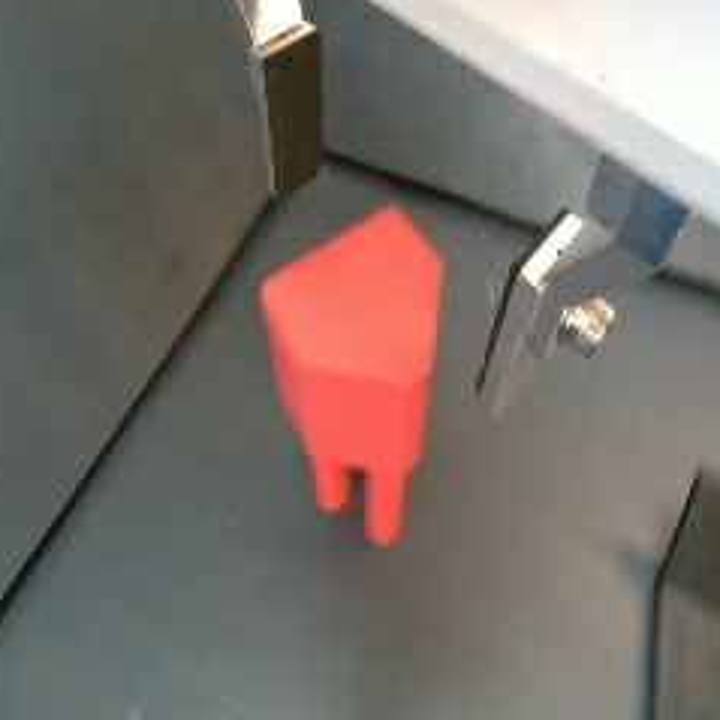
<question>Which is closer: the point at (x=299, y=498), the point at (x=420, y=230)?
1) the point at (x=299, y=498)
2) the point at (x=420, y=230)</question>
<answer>1</answer>
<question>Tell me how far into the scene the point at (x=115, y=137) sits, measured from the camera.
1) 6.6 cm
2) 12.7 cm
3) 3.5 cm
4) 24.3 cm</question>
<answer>4</answer>
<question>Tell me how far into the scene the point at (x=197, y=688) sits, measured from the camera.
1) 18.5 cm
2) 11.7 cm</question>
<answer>1</answer>
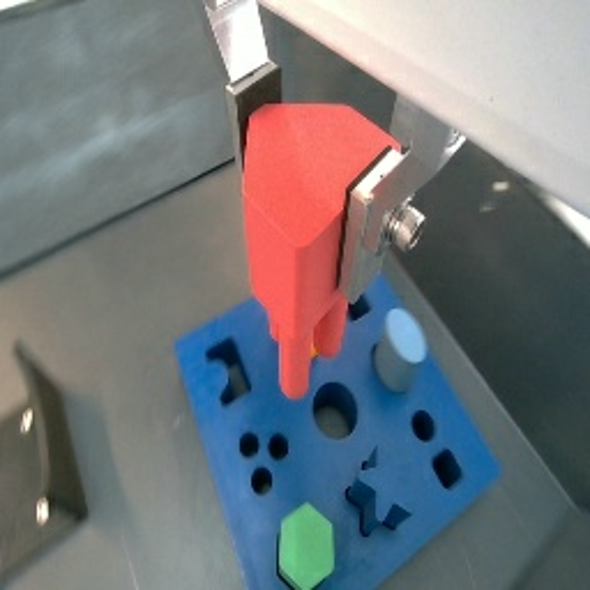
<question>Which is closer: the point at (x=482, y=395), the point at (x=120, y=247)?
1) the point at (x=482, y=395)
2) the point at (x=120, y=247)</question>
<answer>1</answer>
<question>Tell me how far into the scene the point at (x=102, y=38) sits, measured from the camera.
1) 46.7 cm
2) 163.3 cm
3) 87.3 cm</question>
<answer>1</answer>
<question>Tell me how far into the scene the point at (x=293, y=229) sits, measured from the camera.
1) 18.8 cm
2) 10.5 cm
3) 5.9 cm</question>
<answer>2</answer>
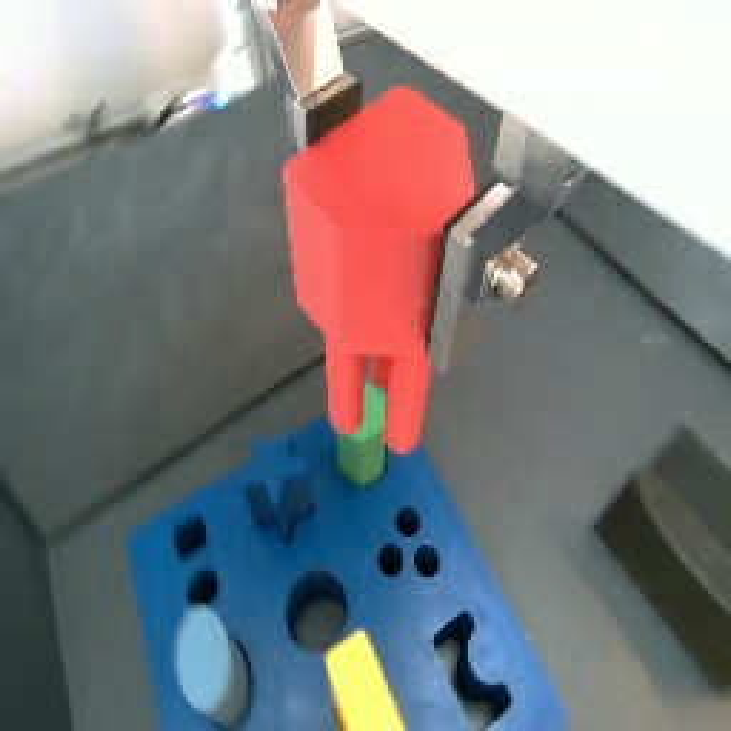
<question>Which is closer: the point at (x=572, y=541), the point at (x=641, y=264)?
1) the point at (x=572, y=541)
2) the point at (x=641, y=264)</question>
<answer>1</answer>
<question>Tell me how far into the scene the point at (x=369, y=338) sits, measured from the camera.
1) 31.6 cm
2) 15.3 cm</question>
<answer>2</answer>
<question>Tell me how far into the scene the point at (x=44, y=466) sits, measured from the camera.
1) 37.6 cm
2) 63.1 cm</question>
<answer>1</answer>
